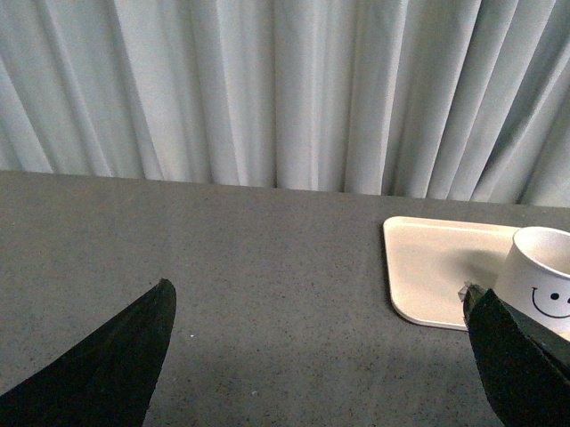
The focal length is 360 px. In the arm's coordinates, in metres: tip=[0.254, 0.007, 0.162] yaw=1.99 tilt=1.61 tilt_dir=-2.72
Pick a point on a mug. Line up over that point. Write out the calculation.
Mug: at (543, 280)
Going straight down, the gripper lands: below the image
Error right in the image ≈ 0.258 m
Error up in the image ≈ 0.208 m
Image right, in the arm's axes = (cos(yaw), sin(yaw)) = (cos(1.99), sin(1.99)) = (-0.407, 0.913)
Image up, in the arm's axes = (-sin(yaw), cos(yaw)) = (-0.913, -0.407)
Move = error right × image right + error up × image up = 0.258 × (-0.407, 0.913) + 0.208 × (-0.913, -0.407) = (-0.295, 0.151) m
New position = tip + move = (0.254, 0.007) + (-0.295, 0.151) = (-0.041, 0.158) m
Length of the move = √((-0.295)² + 0.151²) = 0.331 m
Lined up already (within 0.02 m)? 0.331 ≥ 0.02, so no
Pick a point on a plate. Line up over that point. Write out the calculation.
Plate: at (435, 268)
Going straight down, the gripper lands: below the image
Error right in the image ≈ 0.205 m
Error up in the image ≈ 0.322 m
Image right, in the arm's axes = (cos(yaw), sin(yaw)) = (cos(1.99), sin(1.99)) = (-0.407, 0.913)
Image up, in the arm's axes = (-sin(yaw), cos(yaw)) = (-0.913, -0.407)
Move = error right × image right + error up × image up = 0.205 × (-0.407, 0.913) + 0.322 × (-0.913, -0.407) = (-0.377, 0.056) m
New position = tip + move = (0.254, 0.007) + (-0.377, 0.056) = (-0.123, 0.063) m
Length of the move = √((-0.377)² + 0.056²) = 0.381 m
Lined up already (within 0.02 m)? 0.381 ≥ 0.02, so no
